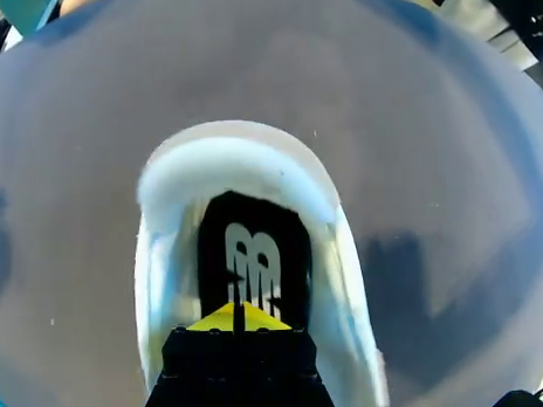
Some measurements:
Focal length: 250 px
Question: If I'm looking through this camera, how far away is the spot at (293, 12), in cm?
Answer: 19.3 cm

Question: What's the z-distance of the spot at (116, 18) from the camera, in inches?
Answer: 7.2 in

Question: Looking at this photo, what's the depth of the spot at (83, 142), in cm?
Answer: 16.3 cm

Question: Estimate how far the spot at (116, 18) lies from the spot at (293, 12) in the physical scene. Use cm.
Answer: 19.9 cm

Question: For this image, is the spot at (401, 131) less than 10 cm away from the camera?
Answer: no

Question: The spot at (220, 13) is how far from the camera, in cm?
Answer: 18.7 cm

